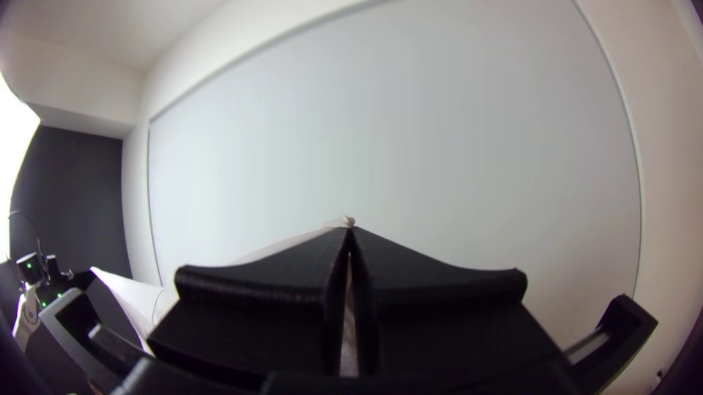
Estimate the true distance between the surface at (363, 61) and the surface at (134, 192). No need to be exact.
=> 56 inches
Estimate the true distance between the surface at (157, 169) and the surface at (553, 143). No need to be exact.
=> 57 inches
Estimate the true distance between the surface at (152, 126) and the surface at (149, 197). No need to be exact.
=> 14 inches
Estimate how far from the lens the surface at (152, 126) is. No need to be exact.
=> 39 inches
Check: the surface at (189, 206) nearer than 76 inches to camera?
=> yes
